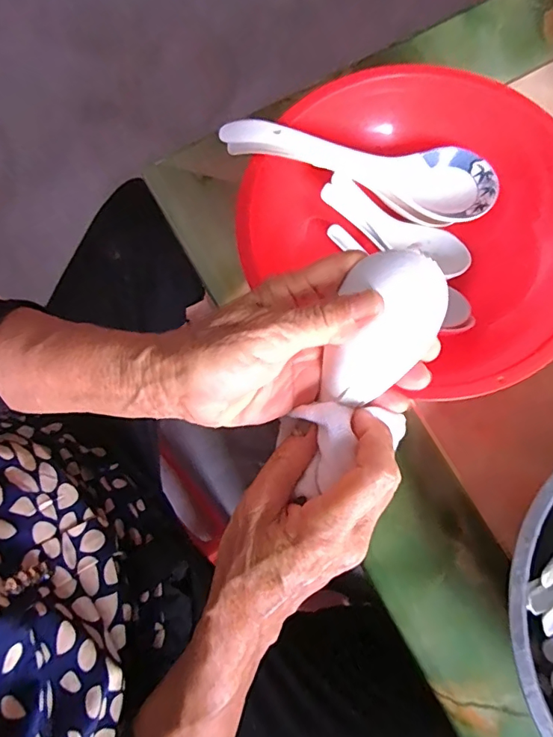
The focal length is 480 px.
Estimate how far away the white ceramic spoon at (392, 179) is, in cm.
36.7
